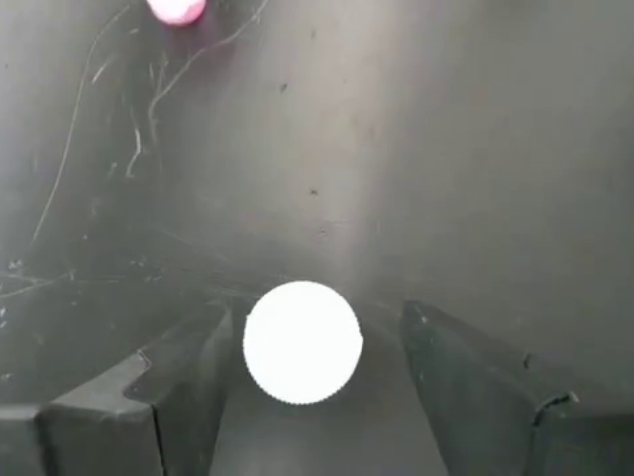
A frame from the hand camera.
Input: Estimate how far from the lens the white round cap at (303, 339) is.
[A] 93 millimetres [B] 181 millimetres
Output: [A]
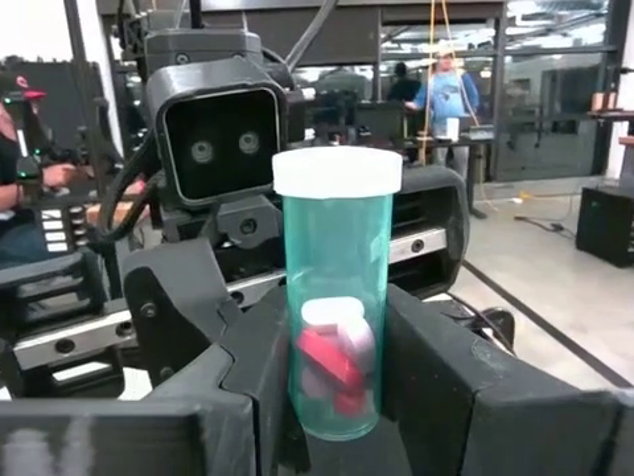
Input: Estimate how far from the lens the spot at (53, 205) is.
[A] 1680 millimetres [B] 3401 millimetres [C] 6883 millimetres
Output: [A]
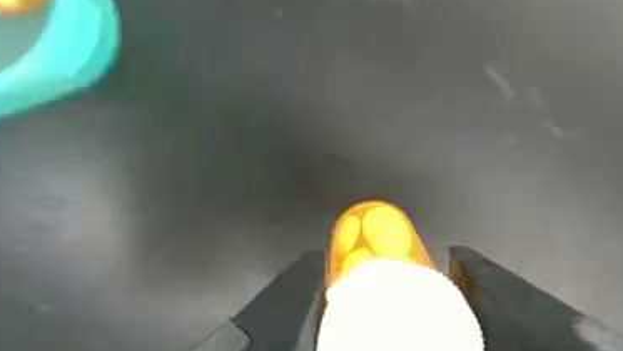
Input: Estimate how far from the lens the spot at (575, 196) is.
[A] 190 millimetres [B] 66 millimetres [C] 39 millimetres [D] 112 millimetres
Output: [A]
